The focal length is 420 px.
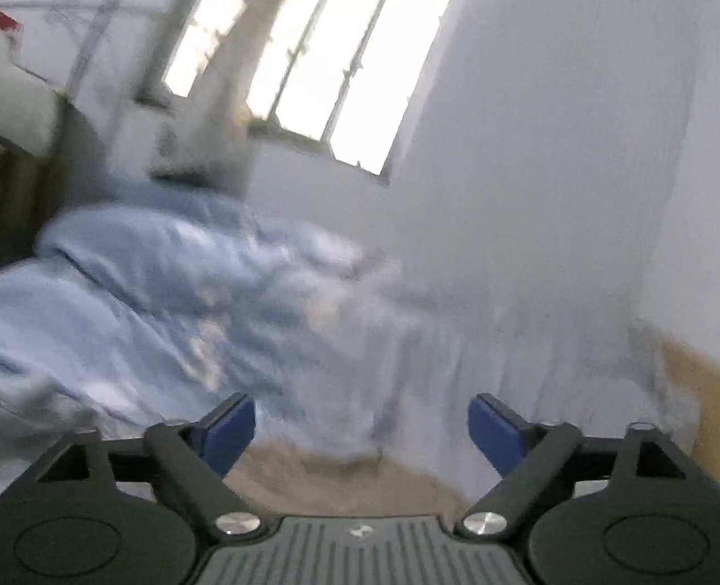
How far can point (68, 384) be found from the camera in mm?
529

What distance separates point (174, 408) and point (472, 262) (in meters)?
1.062

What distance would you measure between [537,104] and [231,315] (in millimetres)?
1215

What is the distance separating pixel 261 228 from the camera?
3.815 ft

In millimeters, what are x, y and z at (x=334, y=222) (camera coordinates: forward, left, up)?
(1316, 80, 221)

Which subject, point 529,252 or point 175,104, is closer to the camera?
point 175,104

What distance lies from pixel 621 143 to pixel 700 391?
37.80 inches

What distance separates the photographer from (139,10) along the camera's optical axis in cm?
106.2

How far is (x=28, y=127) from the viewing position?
70.6cm

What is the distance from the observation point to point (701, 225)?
46.91 inches

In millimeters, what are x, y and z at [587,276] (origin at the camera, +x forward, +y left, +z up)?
(1436, -864, 64)

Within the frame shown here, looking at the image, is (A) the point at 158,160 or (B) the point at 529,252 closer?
(A) the point at 158,160

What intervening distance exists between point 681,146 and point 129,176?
7.003 feet

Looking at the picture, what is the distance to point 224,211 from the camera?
45.43 inches

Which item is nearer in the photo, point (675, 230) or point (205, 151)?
point (205, 151)

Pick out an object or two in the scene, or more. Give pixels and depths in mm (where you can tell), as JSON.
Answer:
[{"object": "shirt", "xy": [11, 438], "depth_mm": 301}, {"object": "window", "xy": [322, 34]}, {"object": "blue quilt", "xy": [182, 298], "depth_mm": 843}]

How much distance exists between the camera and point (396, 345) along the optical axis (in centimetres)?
91.8

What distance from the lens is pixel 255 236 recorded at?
3.730 ft
